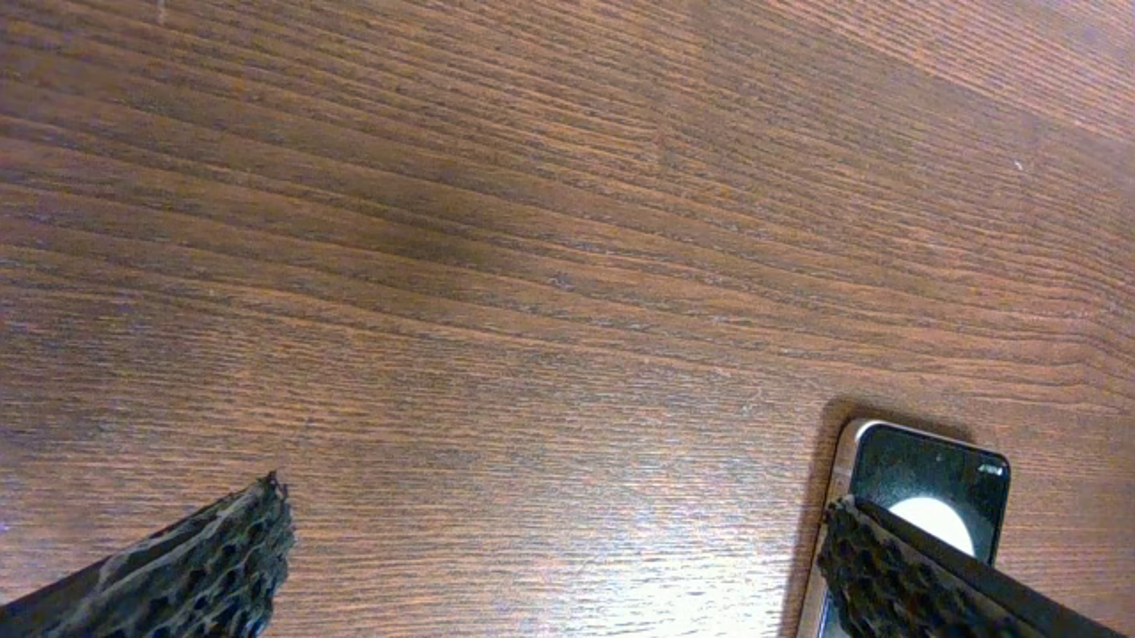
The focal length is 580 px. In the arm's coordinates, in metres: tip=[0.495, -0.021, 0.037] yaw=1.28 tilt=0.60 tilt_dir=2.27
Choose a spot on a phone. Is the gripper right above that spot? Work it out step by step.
Phone: at (919, 472)
Spot straight below the gripper: (498, 467)
Gap right in the picture ≈ 0.134 m
Gap up in the picture ≈ -0.010 m
Picture right, in the arm's axes = (cos(yaw), sin(yaw)) = (cos(1.28), sin(1.28)) = (0.287, 0.958)
Picture up, in the arm's axes = (-sin(yaw), cos(yaw)) = (-0.958, 0.287)
Move = gap right · picture right + gap up · picture up = 0.134 · (0.287, 0.958) + (-0.010) · (-0.958, 0.287) = (0.048, 0.126) m
Target = tip + move = (0.495, -0.021) + (0.048, 0.126) = (0.543, 0.105) m
Length of the move = √(0.048² + 0.126²) = 0.135 m
Lined up (within 0.02 m)? 0.135 ≥ 0.02, so no
